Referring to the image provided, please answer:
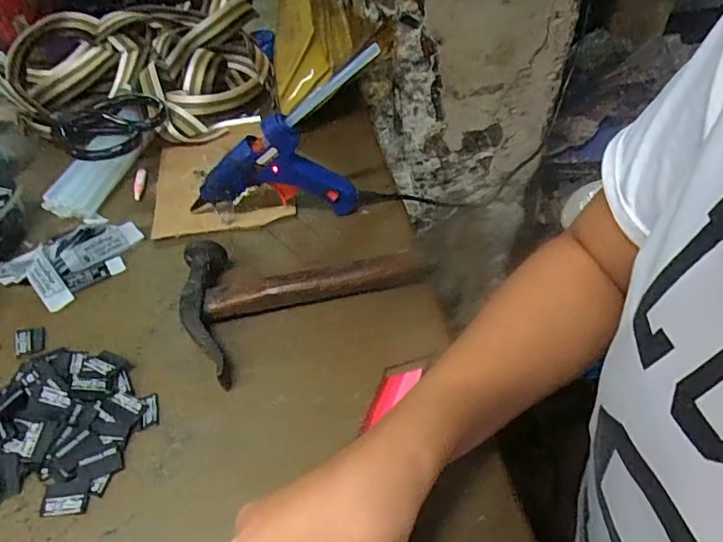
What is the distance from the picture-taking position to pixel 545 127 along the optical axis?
1.945 ft

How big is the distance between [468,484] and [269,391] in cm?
13.8

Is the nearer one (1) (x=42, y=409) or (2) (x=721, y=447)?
(2) (x=721, y=447)

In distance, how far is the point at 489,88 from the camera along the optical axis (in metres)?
0.54

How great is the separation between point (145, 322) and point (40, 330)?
7.7 centimetres

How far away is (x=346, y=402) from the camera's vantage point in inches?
13.20

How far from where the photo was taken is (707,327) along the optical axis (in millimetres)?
186

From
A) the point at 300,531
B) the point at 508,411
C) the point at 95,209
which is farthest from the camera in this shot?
the point at 95,209

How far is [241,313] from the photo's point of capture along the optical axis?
14.98 inches

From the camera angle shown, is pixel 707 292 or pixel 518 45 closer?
pixel 707 292

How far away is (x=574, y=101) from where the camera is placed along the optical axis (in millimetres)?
761

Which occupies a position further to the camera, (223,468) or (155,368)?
(155,368)

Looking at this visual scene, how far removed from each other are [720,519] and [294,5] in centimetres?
70.1

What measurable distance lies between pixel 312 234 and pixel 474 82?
246mm

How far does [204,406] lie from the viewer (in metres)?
0.34

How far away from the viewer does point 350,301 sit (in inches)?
15.40

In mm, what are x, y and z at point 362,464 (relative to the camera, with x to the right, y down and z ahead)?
(1, 87, 231)

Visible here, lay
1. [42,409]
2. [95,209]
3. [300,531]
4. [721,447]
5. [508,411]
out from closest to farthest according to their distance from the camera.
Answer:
[721,447], [300,531], [508,411], [42,409], [95,209]

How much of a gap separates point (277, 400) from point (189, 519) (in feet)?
0.28

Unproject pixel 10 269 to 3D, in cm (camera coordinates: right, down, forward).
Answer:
(-29.4, -0.1, 42.9)

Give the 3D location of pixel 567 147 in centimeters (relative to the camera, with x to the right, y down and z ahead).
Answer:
(31.2, -18.7, 77.6)

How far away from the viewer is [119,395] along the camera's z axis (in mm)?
335

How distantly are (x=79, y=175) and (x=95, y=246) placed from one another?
0.09 m
